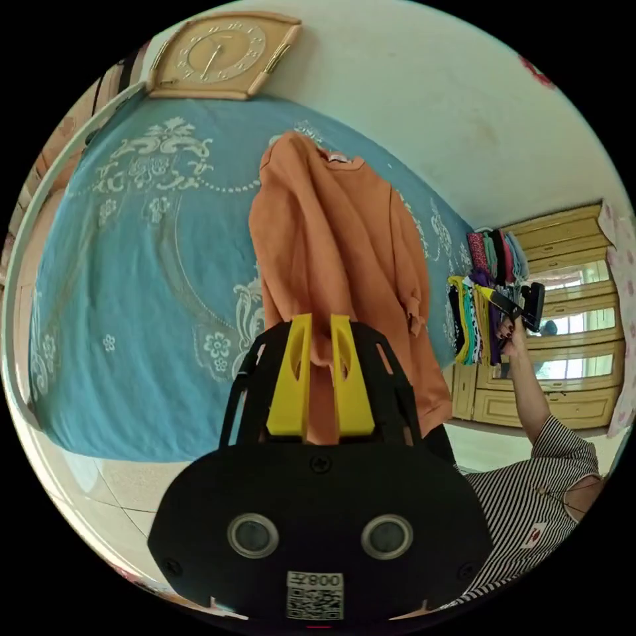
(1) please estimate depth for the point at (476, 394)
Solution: 135.2 centimeters
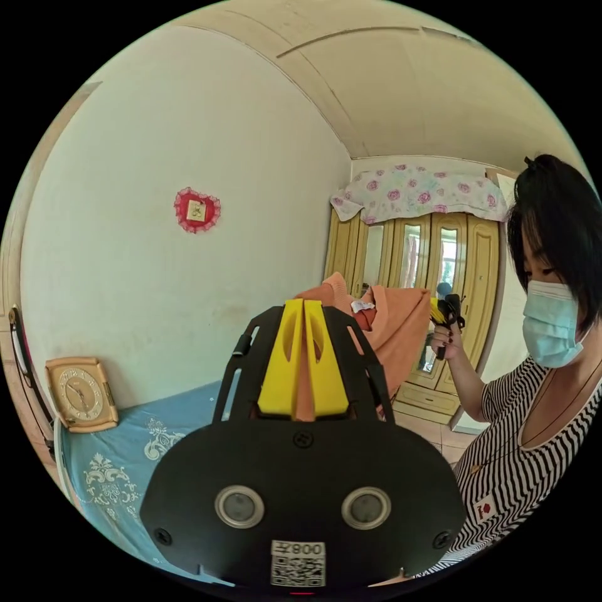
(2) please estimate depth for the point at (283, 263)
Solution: 141.1 centimeters
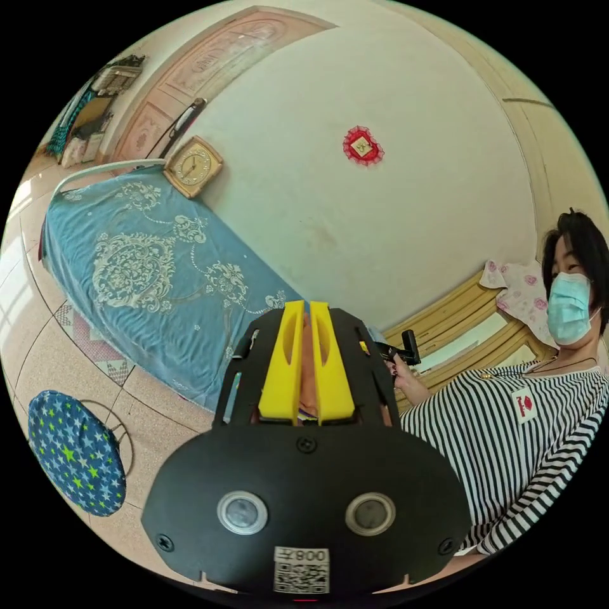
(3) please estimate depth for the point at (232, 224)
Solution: 113.1 centimeters
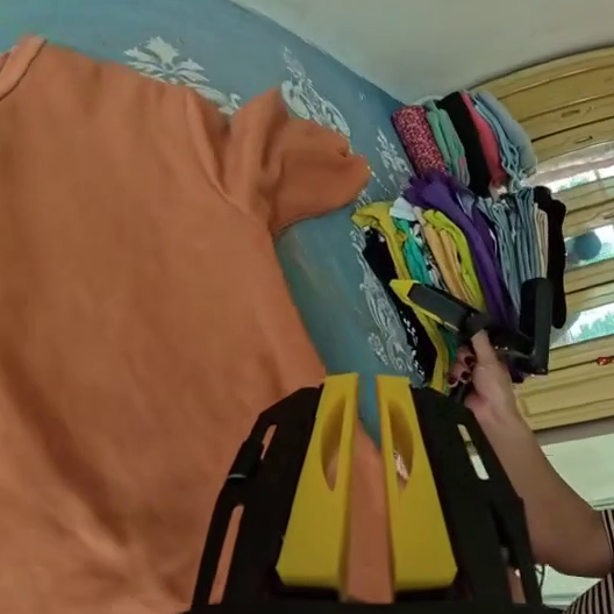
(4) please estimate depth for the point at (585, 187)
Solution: 107.1 centimeters
